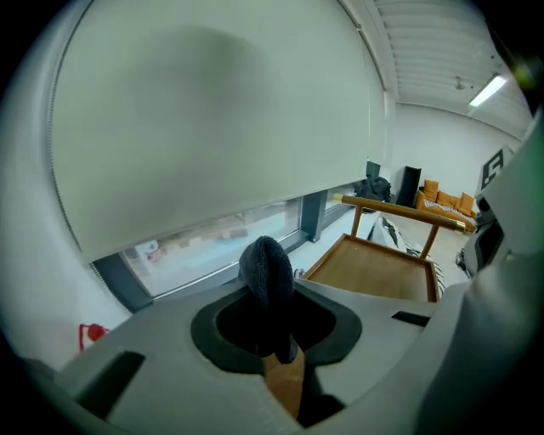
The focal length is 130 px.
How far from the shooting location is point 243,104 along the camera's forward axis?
24.3 centimetres

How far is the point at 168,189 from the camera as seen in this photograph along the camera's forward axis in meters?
0.205

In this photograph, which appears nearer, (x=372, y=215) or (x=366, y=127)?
(x=366, y=127)

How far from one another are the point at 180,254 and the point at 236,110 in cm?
62.2

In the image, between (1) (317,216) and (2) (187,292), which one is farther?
(1) (317,216)

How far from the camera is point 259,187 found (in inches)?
13.45

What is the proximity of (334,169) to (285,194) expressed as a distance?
38.0 centimetres

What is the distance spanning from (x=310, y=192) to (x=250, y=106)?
371 millimetres

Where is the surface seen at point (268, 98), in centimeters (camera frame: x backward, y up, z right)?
(-27.4, 31.0, -0.7)

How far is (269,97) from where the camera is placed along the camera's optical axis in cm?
27.4

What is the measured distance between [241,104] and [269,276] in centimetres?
34.5

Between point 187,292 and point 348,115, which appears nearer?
point 187,292

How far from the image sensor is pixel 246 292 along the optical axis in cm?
7.6

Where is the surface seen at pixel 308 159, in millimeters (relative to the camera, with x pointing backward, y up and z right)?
(-447, 208, 142)

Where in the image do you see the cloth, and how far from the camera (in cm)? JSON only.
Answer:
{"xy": [267, 276], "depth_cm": 8.0}

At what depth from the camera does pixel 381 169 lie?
6.754ft

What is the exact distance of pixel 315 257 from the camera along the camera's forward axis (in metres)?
0.677

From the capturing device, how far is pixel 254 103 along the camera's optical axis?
25.8 centimetres
